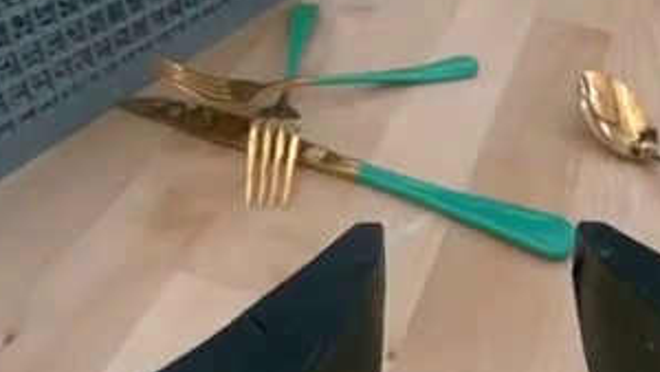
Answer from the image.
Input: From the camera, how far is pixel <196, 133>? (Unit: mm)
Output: 349 mm
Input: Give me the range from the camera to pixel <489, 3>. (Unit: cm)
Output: 43.1 cm
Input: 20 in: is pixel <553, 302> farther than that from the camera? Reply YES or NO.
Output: NO
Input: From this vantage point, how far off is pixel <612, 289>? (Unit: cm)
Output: 8.6 cm
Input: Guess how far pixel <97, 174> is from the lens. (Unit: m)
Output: 0.333 m
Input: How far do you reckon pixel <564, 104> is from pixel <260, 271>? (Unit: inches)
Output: 7.1 in
